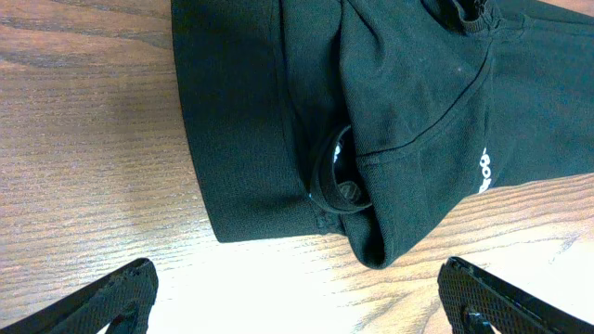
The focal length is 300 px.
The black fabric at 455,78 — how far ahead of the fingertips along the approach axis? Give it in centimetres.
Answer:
15.7 centimetres.
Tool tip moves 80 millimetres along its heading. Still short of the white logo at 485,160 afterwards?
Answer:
Yes.
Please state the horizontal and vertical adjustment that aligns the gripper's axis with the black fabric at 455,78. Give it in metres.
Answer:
0.115 metres right / 0.034 metres up.
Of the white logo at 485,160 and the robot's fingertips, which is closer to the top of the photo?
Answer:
The white logo at 485,160.
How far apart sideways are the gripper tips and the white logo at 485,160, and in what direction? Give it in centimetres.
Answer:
14.1 centimetres right.
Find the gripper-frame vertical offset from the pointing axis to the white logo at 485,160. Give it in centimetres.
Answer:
2.2 centimetres down.
